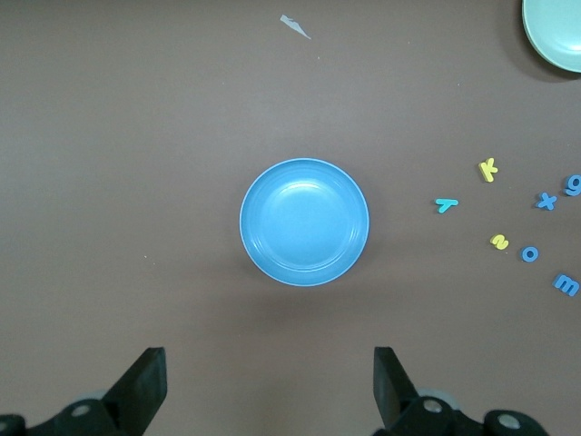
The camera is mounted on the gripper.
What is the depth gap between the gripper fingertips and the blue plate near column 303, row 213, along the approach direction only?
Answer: 39.4 centimetres.
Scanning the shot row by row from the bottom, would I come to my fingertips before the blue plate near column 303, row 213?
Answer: Yes.
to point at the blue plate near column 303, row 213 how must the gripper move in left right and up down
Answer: 2.6 centimetres to the right, then 4.2 centimetres up.
